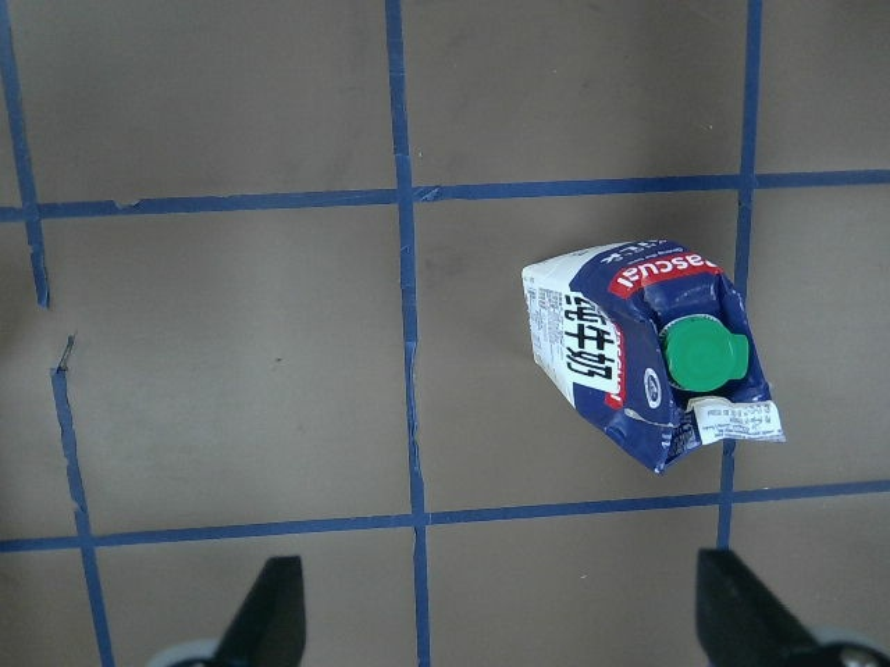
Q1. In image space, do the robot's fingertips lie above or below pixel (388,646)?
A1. above

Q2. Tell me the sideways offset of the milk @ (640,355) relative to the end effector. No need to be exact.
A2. right 7 cm

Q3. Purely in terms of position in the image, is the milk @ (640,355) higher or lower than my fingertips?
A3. higher

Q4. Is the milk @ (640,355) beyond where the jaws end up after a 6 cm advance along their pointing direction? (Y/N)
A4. Y

